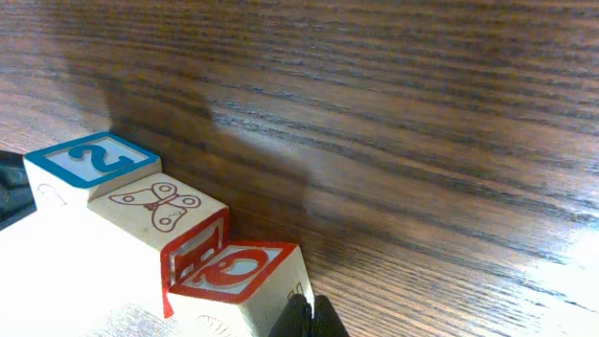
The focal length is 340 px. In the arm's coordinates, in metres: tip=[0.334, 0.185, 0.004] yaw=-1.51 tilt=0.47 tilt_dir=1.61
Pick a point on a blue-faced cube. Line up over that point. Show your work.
Blue-faced cube: pixel (84, 167)
Spot straight below the gripper: (327, 282)
Gap right in the image ≈ -0.075 m
Gap up in the image ≈ 0.033 m
Image right, in the arm's axes = (cos(yaw), sin(yaw)) = (cos(-1.51), sin(-1.51)) = (0.061, -0.998)
Image up, in the arm's axes = (-sin(yaw), cos(yaw)) = (0.998, 0.061)
Move = gap right × image right + gap up × image up = -0.075 × (0.061, -0.998) + 0.033 × (0.998, 0.061) = (0.028, 0.077) m
Goal = tip + move = (0.334, 0.185) + (0.028, 0.077) = (0.362, 0.262) m
Distance to move = √(0.028² + 0.077²) = 0.082 m
Already lined up (within 0.02 m)? 0.082 ≥ 0.02, so no
